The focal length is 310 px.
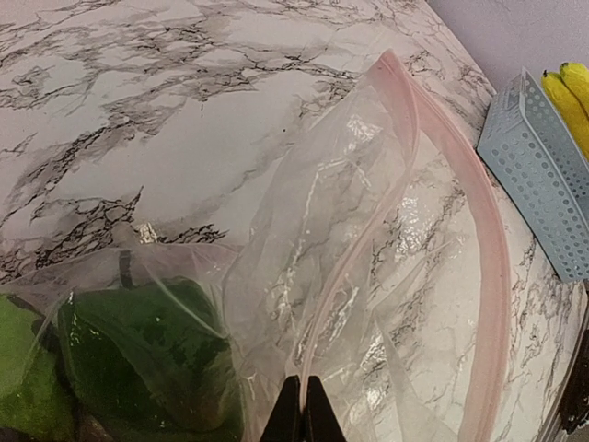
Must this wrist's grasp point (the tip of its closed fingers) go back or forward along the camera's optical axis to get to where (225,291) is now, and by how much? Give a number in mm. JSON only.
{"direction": "forward", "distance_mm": 77}

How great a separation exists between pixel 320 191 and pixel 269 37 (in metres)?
0.16

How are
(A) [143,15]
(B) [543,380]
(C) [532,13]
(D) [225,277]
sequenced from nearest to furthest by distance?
(D) [225,277] < (A) [143,15] < (B) [543,380] < (C) [532,13]

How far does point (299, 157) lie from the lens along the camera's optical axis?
0.729ft

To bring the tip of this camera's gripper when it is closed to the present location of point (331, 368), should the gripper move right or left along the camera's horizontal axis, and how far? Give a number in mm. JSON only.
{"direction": "right", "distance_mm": 19}

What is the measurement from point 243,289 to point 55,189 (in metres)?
0.13

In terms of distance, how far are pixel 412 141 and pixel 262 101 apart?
153 mm

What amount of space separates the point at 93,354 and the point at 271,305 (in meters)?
0.10

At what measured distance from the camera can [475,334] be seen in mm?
244

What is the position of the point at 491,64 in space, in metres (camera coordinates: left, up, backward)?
(-0.375, 0.317, -0.471)

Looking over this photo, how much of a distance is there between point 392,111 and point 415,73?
107 millimetres

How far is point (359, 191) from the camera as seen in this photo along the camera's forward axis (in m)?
0.23

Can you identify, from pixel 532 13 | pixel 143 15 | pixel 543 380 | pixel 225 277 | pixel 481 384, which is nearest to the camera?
pixel 225 277

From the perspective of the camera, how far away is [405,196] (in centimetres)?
25.5

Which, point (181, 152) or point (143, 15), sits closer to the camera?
point (181, 152)

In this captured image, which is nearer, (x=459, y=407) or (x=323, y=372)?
(x=323, y=372)

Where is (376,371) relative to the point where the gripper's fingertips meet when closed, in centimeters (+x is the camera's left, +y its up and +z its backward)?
(-5.2, -4.6, -10.1)

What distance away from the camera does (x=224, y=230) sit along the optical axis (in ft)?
0.60

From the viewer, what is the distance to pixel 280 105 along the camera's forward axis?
0.757 ft

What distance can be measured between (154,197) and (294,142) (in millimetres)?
109

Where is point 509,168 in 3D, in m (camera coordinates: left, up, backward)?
(-0.256, 0.072, -0.317)

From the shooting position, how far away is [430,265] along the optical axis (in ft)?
0.79

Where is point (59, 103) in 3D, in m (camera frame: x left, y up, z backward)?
(0.166, 0.085, -0.158)

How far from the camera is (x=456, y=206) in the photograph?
28.3 centimetres

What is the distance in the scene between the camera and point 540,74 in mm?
403

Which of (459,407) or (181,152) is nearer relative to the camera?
(181,152)

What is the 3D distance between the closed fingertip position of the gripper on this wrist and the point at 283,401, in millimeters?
20
